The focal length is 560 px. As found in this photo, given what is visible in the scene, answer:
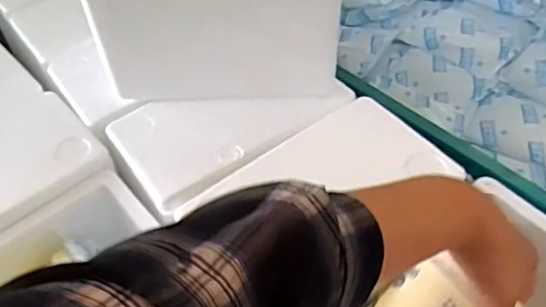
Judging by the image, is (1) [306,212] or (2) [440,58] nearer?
(1) [306,212]

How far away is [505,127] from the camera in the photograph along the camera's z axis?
2.346ft

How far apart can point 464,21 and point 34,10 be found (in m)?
0.617

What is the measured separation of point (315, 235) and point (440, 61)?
0.532 m

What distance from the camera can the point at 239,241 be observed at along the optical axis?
291 mm

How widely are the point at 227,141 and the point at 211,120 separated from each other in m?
0.039

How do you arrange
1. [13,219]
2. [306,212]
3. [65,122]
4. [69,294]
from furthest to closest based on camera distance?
1. [65,122]
2. [13,219]
3. [306,212]
4. [69,294]

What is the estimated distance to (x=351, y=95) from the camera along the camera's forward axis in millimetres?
636

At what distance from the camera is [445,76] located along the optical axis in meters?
0.775

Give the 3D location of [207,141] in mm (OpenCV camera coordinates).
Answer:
(-69, -13, 590)

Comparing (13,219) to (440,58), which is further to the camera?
(440,58)

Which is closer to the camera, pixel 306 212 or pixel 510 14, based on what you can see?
pixel 306 212

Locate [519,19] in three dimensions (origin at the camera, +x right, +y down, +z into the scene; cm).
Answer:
(34.1, -18.7, 80.0)

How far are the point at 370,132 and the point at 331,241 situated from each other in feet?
0.967

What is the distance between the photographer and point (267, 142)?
0.596 metres

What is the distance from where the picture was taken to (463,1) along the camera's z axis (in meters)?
0.845

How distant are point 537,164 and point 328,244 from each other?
447 mm

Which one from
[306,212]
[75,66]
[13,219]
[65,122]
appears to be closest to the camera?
[306,212]

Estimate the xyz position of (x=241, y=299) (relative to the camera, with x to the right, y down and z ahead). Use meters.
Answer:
(-0.016, 0.072, 0.279)

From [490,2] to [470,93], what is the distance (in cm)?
14.5

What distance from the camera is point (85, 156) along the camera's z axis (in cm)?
59.6

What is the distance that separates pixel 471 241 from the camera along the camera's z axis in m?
0.404

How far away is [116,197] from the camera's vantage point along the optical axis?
0.580 m
